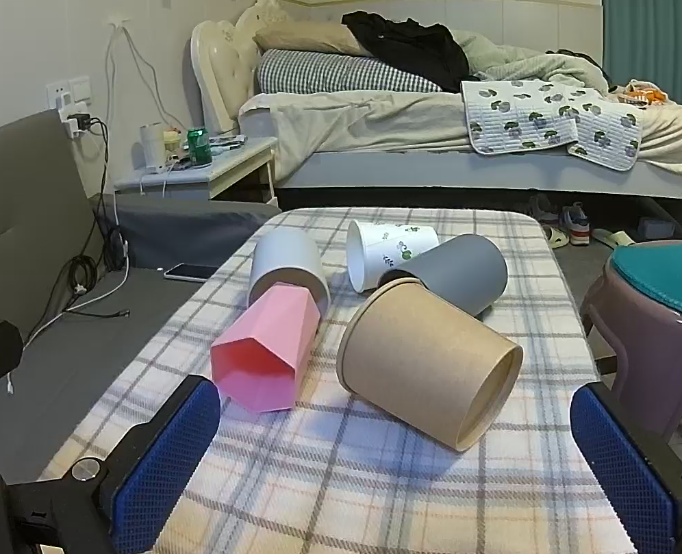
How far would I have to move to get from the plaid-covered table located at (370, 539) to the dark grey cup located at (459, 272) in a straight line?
21.2 cm
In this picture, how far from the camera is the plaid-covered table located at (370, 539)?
19.8 cm
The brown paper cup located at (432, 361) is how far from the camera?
22.5 cm
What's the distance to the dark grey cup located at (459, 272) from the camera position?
32.8 cm
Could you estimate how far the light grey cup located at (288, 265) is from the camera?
34.4 cm
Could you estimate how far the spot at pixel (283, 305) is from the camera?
31.6 cm
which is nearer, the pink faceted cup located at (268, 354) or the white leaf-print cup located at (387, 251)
the pink faceted cup
